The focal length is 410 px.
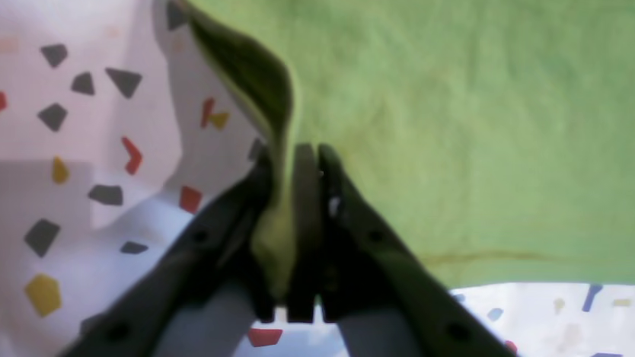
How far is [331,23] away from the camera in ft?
0.432

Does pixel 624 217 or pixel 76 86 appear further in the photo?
pixel 624 217

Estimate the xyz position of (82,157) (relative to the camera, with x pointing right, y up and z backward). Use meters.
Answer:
(-0.074, 0.006, -0.126)

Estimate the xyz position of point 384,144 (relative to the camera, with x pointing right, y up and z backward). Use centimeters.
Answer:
(2.2, 1.1, -14.2)

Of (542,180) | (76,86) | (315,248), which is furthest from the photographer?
(542,180)

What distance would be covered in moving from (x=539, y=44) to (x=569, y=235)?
0.243 ft

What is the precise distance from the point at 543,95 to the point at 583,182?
39 mm

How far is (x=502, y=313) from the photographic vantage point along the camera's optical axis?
0.575ft

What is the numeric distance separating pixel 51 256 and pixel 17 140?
38mm

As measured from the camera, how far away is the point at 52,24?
118 millimetres

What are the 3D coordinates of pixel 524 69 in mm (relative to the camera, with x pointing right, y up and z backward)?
(72, 38, -150)

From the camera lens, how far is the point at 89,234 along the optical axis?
0.131 m

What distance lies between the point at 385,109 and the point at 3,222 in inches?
5.06

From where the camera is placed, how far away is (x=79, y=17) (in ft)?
0.393

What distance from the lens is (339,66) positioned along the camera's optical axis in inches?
5.28

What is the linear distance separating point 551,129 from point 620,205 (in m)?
0.046

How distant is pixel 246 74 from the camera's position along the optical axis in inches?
5.02

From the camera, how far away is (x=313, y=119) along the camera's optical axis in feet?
0.441

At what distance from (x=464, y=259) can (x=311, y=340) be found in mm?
66

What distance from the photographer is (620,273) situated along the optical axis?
17.8 centimetres

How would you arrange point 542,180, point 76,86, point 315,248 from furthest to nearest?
point 542,180, point 76,86, point 315,248

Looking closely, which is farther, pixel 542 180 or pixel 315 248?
pixel 542 180
